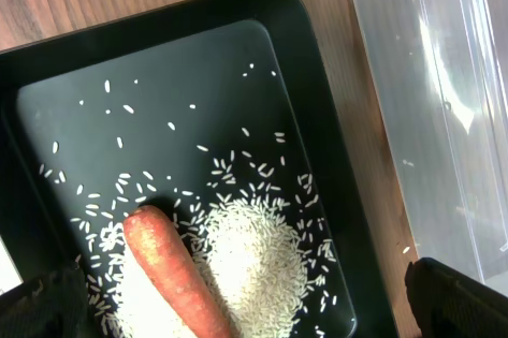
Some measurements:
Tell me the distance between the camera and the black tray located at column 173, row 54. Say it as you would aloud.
Twenty-one centimetres
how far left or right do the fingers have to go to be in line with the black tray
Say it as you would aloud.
Four centimetres left
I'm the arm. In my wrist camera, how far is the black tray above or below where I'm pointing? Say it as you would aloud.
Three centimetres up
